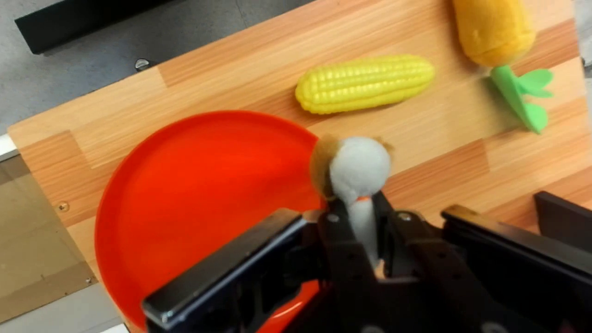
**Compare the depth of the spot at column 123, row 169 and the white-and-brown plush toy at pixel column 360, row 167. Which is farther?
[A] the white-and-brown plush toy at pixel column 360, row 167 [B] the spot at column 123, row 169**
[B] the spot at column 123, row 169

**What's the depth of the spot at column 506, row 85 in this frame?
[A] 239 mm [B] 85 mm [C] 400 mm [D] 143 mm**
[A] 239 mm

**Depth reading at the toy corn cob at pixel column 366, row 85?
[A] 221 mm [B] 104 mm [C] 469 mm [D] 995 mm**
[A] 221 mm

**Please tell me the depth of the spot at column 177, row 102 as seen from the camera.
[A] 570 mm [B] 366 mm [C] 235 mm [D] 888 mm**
[C] 235 mm

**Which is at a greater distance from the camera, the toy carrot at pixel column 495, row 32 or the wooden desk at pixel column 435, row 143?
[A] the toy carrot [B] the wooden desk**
[B] the wooden desk

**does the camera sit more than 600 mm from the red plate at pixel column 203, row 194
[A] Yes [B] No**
[B] No

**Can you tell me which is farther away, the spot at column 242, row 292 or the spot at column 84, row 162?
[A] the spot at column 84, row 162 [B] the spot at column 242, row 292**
[A] the spot at column 84, row 162

